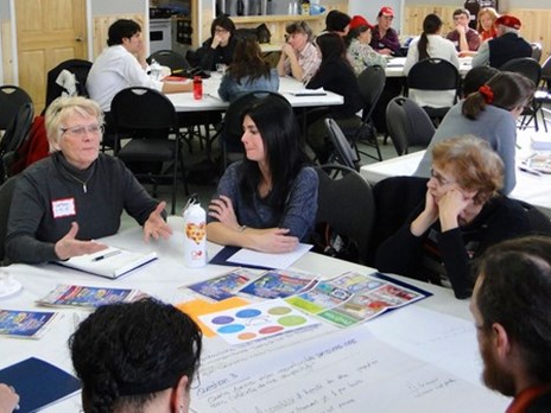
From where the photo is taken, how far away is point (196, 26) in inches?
379

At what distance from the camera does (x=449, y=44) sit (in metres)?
7.78

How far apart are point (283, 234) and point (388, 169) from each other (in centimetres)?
137

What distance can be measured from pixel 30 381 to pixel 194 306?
0.57 meters

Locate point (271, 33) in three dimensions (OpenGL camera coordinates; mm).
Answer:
(-57, 2358, -10987)

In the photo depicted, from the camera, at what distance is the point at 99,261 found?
2.63m

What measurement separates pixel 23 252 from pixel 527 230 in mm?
1644

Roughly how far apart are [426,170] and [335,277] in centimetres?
142

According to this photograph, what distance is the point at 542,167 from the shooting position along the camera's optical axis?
161 inches

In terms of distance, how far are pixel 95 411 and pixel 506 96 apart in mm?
3182

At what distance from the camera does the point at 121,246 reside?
2886 mm

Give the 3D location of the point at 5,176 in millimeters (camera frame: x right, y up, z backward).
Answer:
(-1630, 183, -4815)

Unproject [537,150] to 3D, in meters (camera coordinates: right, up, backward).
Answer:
(1.45, 0.31, -4.51)

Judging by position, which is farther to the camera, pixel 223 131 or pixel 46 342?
pixel 223 131

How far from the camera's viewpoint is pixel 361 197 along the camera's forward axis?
3.15 meters

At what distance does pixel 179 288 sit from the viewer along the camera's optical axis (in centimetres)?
248

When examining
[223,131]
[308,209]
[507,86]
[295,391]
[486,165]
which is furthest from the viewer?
[223,131]

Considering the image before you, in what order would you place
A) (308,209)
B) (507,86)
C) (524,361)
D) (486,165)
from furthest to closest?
1. (507,86)
2. (308,209)
3. (486,165)
4. (524,361)

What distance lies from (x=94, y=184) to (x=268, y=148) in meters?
0.68

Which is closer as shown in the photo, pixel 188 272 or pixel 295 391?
pixel 295 391

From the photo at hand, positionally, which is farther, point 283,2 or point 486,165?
point 283,2

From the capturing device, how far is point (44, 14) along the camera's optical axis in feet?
26.1

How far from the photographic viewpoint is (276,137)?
3113mm
